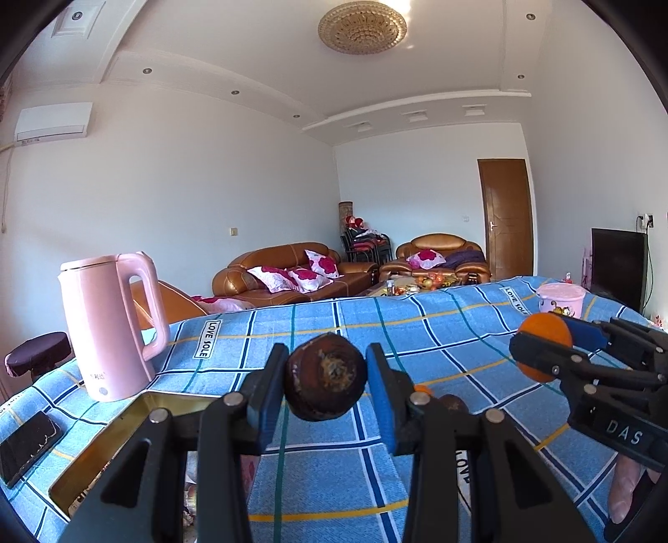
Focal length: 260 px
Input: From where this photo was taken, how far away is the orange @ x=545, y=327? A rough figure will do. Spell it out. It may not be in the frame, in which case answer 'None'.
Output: Eleven centimetres
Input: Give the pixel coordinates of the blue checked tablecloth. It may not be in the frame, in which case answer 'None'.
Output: x=417, y=334
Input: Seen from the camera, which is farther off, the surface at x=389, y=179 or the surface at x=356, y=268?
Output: The surface at x=389, y=179
